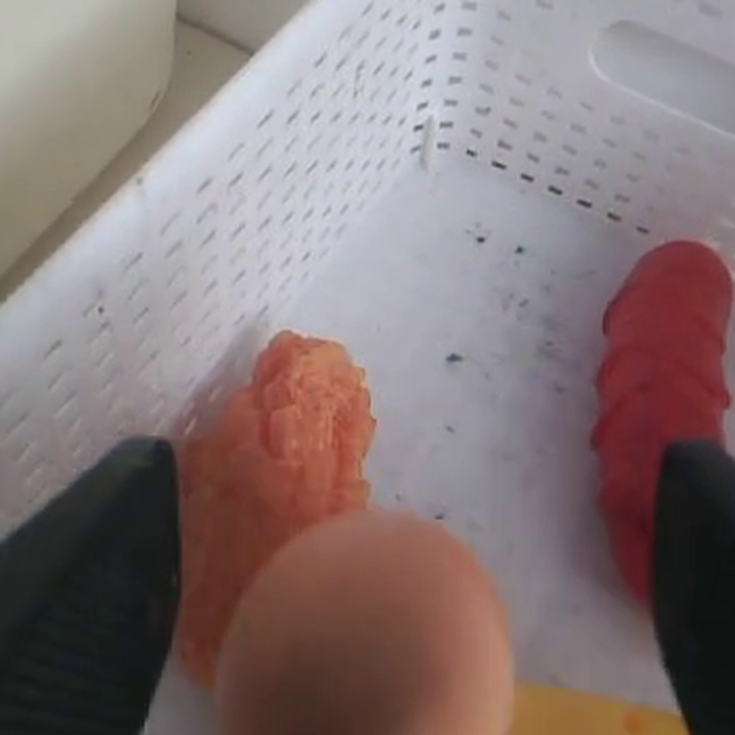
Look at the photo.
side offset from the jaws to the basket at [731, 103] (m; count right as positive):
+0.08
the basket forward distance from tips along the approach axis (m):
0.14
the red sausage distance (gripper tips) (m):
0.12
